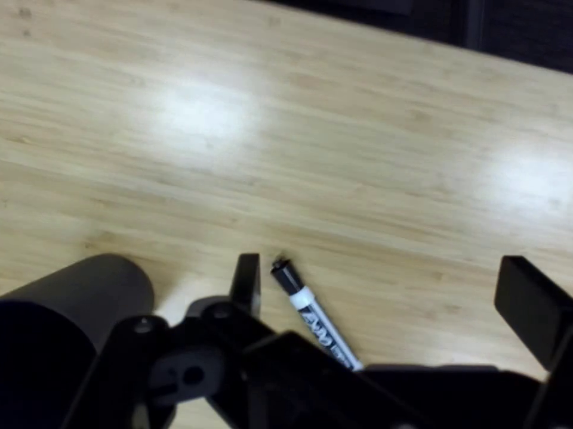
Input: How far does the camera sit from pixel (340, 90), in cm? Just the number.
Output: 31
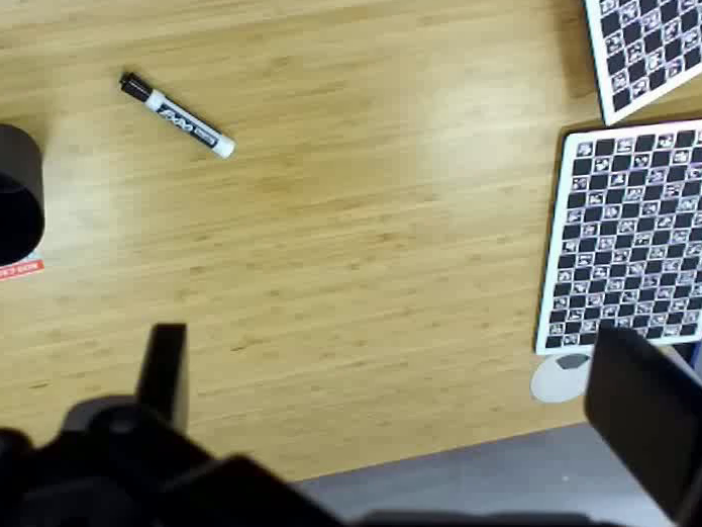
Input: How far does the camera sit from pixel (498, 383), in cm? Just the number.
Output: 99
